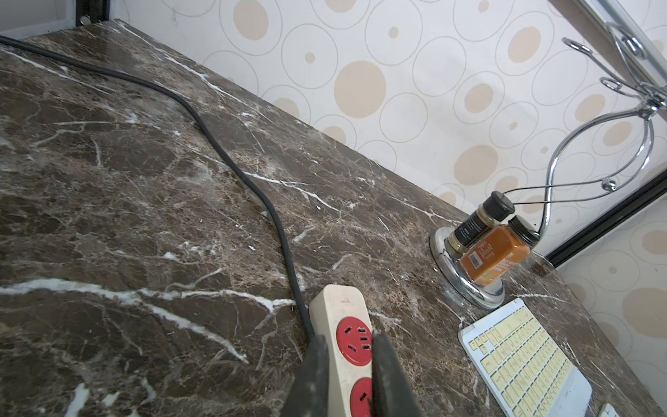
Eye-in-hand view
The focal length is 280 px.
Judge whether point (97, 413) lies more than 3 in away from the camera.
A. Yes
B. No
A
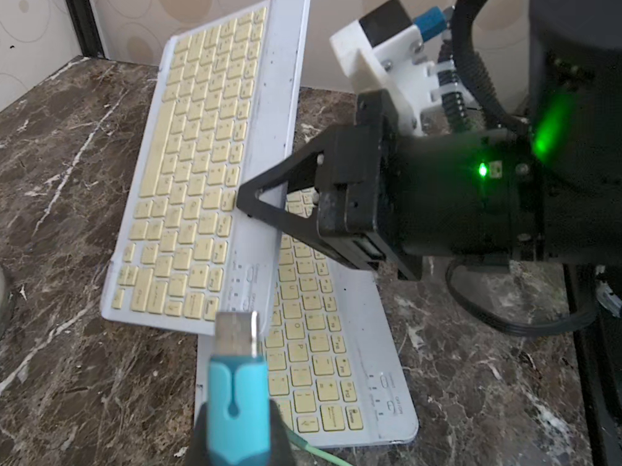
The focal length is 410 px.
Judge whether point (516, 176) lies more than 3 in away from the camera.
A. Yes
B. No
A
